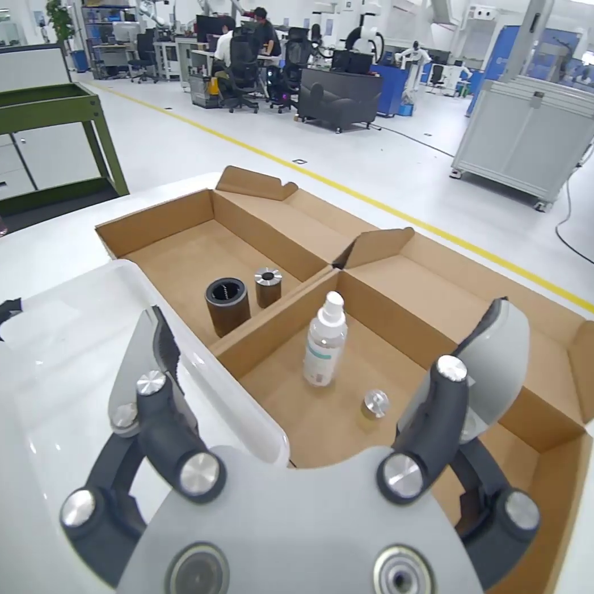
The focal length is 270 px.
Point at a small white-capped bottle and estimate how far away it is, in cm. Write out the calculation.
Pixel: (326, 333)
Edges: (307, 334), (344, 343)
Apparent size = √((344 − 307)² + (343 − 334)²) = 38 px
True size ≈ 3.8 cm
Distance from the camera = focal length × true size ÷ apparent size = 270 × 3.8 ÷ 38 = 27.0 cm
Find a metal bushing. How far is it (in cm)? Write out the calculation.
Pixel: (228, 302)
Edges: (209, 311), (248, 300)
Apparent size = √((248 − 209)² + (311 − 300)²) = 41 px
True size ≈ 4.7 cm
Distance from the camera = focal length × true size ÷ apparent size = 270 × 4.7 ÷ 41 = 31.0 cm
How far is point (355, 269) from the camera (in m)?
0.39
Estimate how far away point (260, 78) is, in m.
3.98
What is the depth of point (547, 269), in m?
1.58
